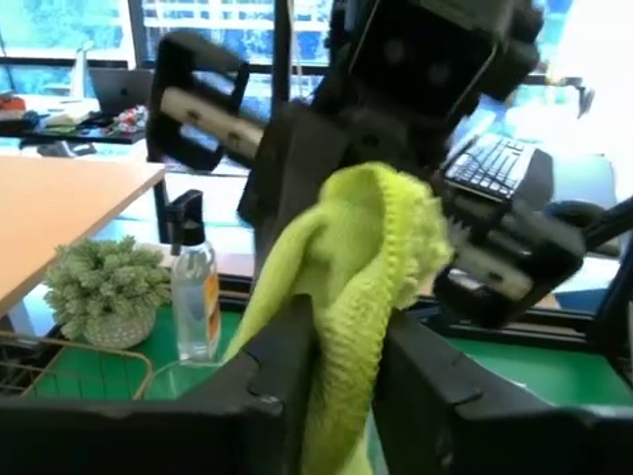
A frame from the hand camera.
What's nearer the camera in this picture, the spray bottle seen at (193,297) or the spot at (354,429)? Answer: the spot at (354,429)
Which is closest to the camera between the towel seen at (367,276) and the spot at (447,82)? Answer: the towel seen at (367,276)
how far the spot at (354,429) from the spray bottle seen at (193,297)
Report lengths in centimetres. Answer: 41.4 cm
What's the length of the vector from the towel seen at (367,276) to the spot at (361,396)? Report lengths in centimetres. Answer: 2.5 cm
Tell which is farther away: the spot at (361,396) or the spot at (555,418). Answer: the spot at (361,396)
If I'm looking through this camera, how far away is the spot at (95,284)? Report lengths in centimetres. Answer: 47.3 cm
